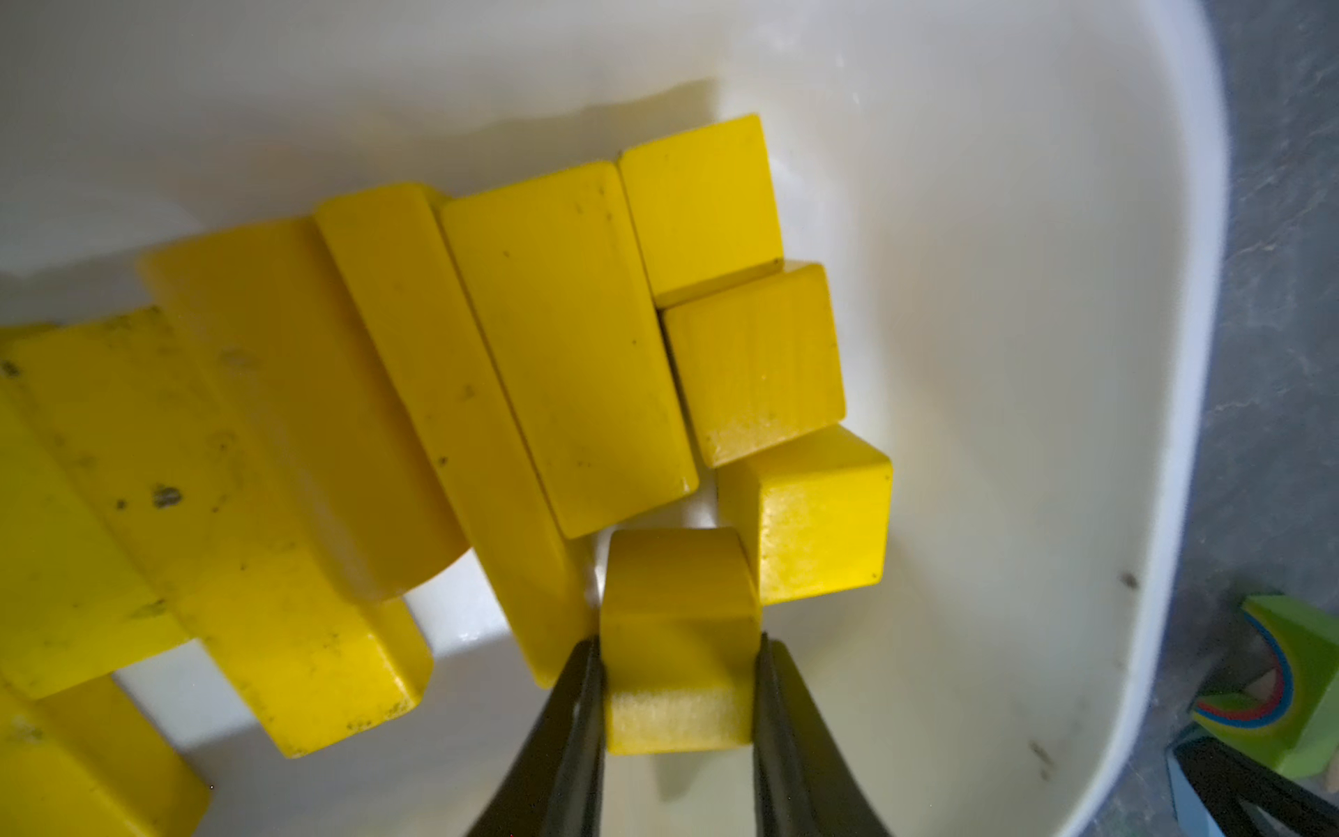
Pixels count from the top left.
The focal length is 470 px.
Width of the yellow cube at <750, 338> please.
Roughly 30 mm.
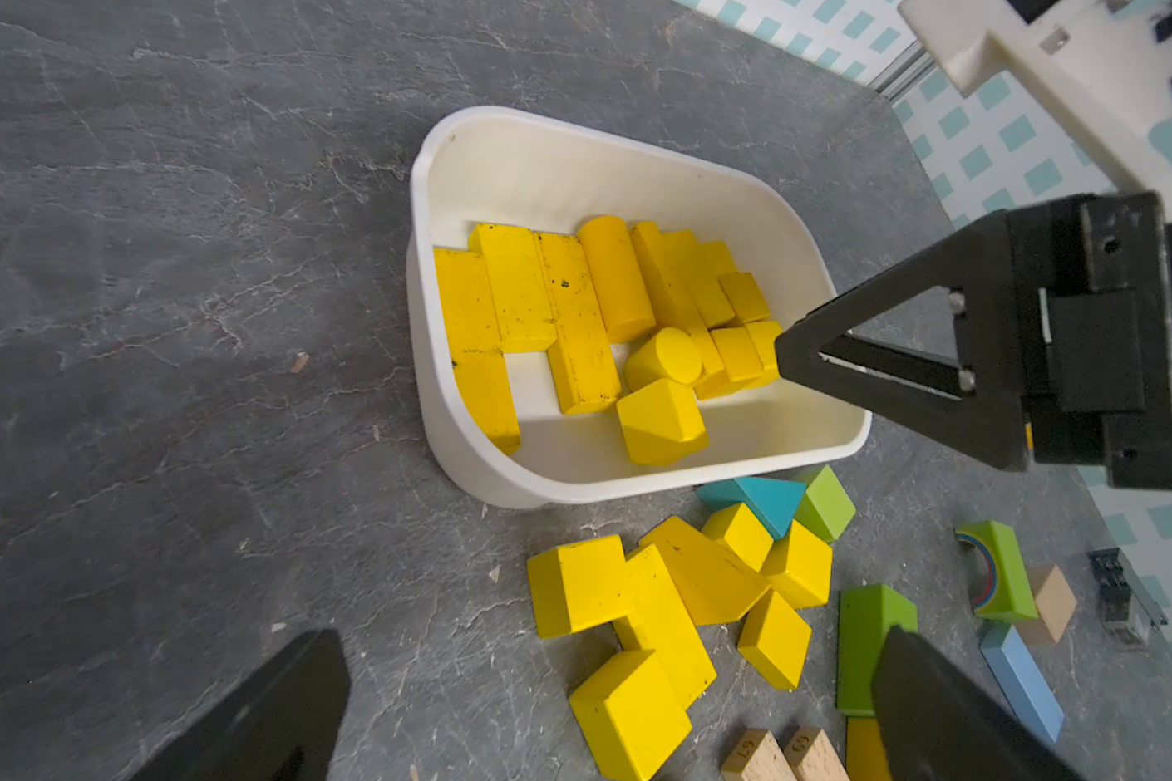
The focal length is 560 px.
Width of the yellow block at <633, 723> please.
Roughly 37 mm.
